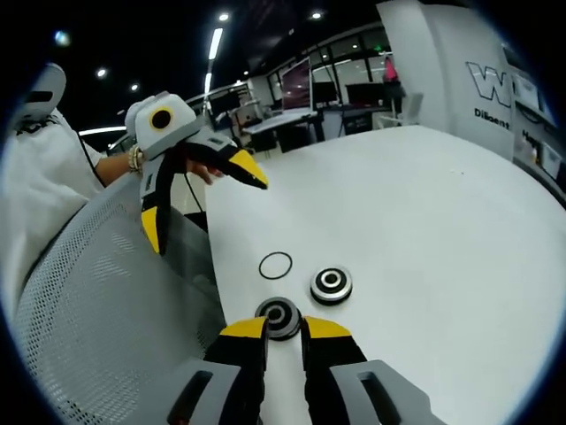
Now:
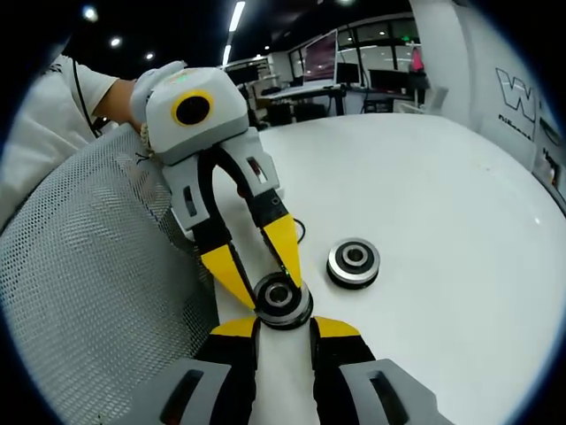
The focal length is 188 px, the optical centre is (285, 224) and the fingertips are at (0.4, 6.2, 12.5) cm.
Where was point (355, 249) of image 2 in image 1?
[330, 274]
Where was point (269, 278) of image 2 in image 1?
[267, 302]
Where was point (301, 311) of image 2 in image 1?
[292, 325]
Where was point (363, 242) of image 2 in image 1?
[337, 267]
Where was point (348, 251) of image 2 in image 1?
[326, 276]
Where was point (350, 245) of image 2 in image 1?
[327, 271]
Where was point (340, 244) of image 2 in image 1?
[319, 271]
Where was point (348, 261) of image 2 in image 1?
[325, 284]
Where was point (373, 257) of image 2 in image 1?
[346, 278]
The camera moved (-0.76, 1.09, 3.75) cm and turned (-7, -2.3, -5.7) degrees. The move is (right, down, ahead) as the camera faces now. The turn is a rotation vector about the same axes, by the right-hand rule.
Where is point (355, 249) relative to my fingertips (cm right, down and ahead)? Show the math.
In image 1: (330, 274)
Lens distortion: too large to triangulate
Estimated depth ≈ 14.1 cm
Right of the camera ≈ 5.5 cm
Down from the camera ≈ 2.0 cm
Offset = (right, down, depth) - fingertips = (5.5, 2.0, 14.1) - (0.4, 6.2, 12.5) = (5.1, -4.2, 1.6) cm
Between the fingers? no
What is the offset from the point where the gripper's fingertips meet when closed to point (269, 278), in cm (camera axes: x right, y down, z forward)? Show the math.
In image 1: (267, 302)
Lens distortion: small
With the camera's turn undone = (267, 302) rotated by (7, 2.3, 5.7) degrees = (269, 274)
Disparity in y = 274 - 278 = -4 px, too small to triangulate
Estimated depth ≈ 13.7 cm
Right of the camera ≈ -1.2 cm
Down from the camera ≈ 4.1 cm
Offset = (right, down, depth) - fingertips = (-1.2, 4.1, 13.7) - (0.4, 6.2, 12.5) = (-1.6, -2.1, 1.2) cm
Between the fingers? no
